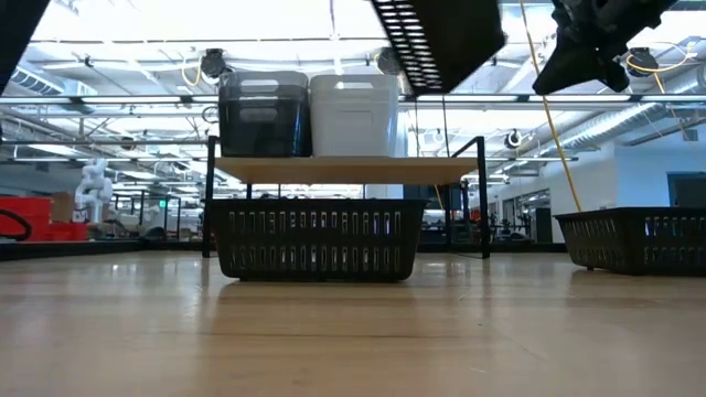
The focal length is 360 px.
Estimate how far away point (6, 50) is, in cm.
38.4
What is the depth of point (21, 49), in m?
0.40
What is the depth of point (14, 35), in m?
0.39
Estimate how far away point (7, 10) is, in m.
0.37
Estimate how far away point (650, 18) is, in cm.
43.3
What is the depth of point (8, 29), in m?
0.38
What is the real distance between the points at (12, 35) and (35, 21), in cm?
3.0
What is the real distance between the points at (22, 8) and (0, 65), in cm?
6.6
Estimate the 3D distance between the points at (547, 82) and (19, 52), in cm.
63.7
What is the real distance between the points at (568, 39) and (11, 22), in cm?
64.4
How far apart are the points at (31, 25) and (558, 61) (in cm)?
63.0
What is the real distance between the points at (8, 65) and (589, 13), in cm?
64.6
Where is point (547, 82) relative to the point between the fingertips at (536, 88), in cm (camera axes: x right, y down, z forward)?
0.7, -0.4, -1.6
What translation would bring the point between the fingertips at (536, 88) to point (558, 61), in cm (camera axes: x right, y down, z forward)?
1.4, -2.7, -3.0
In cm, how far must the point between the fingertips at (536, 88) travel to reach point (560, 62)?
4.4
